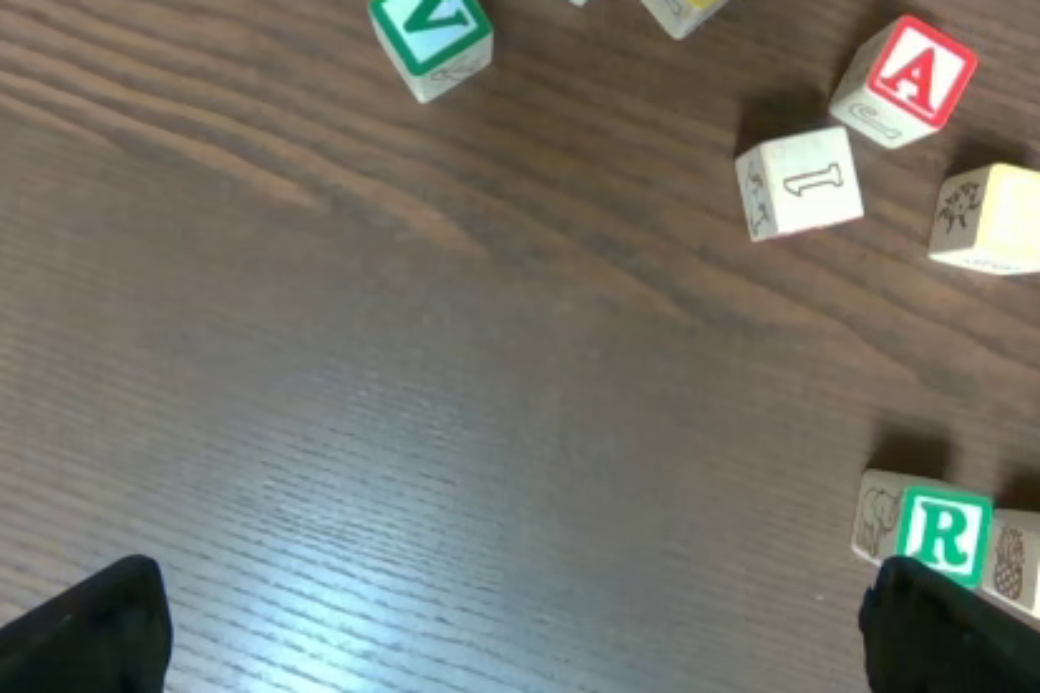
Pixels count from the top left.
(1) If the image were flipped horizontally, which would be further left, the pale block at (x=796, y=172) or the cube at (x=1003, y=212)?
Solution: the cube
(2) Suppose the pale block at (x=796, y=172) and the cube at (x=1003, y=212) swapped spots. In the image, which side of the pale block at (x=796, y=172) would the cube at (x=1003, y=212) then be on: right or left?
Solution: left
